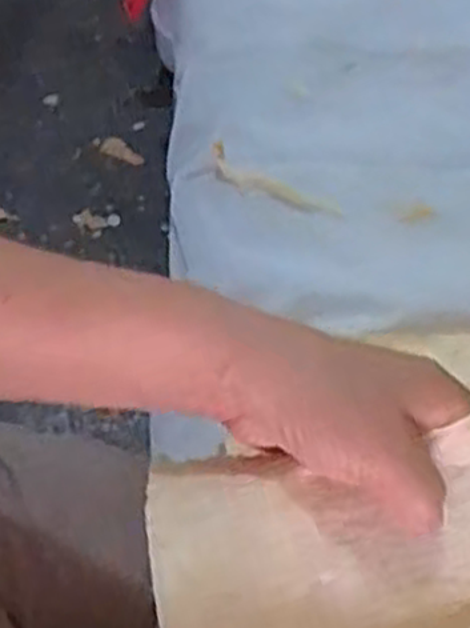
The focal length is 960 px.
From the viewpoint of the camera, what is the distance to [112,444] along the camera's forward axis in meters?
0.59

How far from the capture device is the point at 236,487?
389 mm

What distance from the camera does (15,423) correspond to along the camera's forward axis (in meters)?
0.58

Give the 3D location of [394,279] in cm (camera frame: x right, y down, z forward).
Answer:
(8.8, -2.0, 52.7)

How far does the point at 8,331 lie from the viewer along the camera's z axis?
1.143 ft

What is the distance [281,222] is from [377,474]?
0.20 metres

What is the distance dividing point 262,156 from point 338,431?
9.39 inches

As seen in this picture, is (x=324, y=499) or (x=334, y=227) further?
(x=334, y=227)

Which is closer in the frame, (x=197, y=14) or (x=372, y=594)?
(x=372, y=594)

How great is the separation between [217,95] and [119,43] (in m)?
0.68

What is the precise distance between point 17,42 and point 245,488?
1.01 m

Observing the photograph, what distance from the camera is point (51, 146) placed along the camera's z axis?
125.8 centimetres

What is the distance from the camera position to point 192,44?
0.61 meters

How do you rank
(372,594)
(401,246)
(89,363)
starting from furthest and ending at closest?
(401,246) → (372,594) → (89,363)

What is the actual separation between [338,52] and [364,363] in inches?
11.08

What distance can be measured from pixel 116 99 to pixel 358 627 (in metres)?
0.96

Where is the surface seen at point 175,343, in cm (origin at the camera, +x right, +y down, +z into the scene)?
(-2.2, 1.0, 35.1)

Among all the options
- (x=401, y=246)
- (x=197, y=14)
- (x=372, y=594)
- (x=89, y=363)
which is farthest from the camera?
(x=197, y=14)

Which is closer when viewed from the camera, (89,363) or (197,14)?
(89,363)

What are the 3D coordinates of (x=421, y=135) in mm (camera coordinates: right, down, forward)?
(112, -107, 567)

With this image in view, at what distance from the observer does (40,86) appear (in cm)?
124.9

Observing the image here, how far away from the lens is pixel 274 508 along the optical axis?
385 mm

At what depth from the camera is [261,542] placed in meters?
0.38
